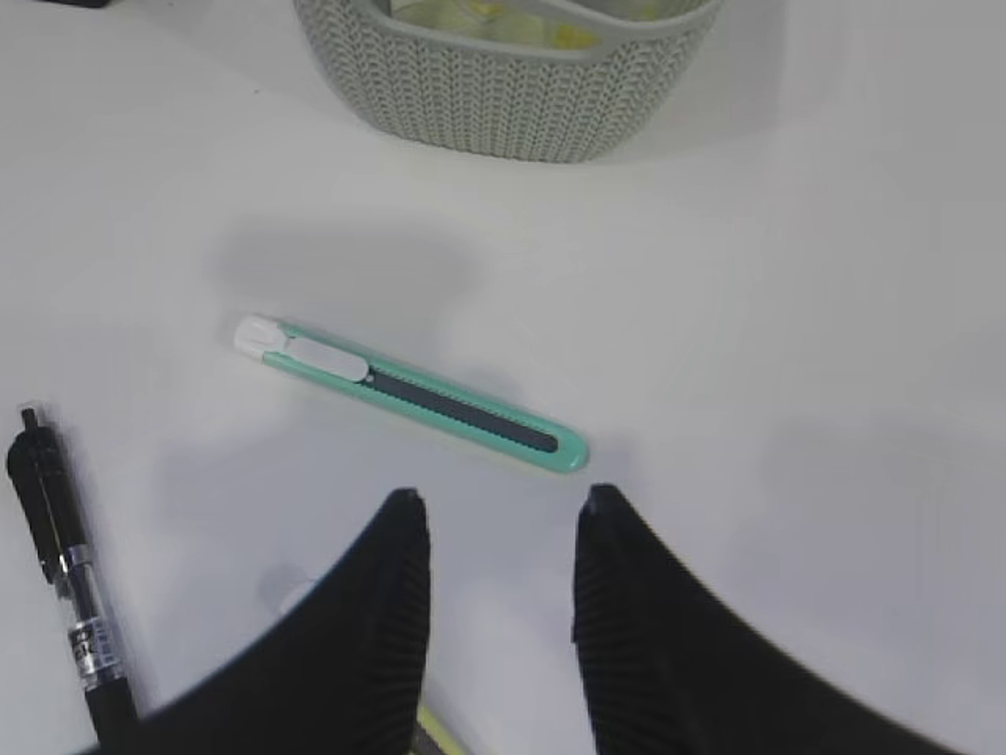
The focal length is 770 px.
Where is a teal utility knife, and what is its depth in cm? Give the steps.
Pixel: (326, 360)
Opposite edges: (239, 327), (586, 458)
Size in pixels = √((586 - 239)² + (458 - 327)²) = 371 px
True size ≈ 12.9 cm
Depth = focal length × true size / size in pixels = 770 × 12.9 / 371 = 26.8 cm
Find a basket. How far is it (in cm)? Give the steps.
Pixel: (428, 85)
Opposite edges: (332, 81), (675, 81)
Size in pixels = 675 - 332 = 343 px
True size ≈ 12.2 cm
Depth = focal length × true size / size in pixels = 770 × 12.2 / 343 = 27.4 cm
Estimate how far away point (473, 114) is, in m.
0.277
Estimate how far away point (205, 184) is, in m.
0.302
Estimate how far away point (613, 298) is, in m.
0.294
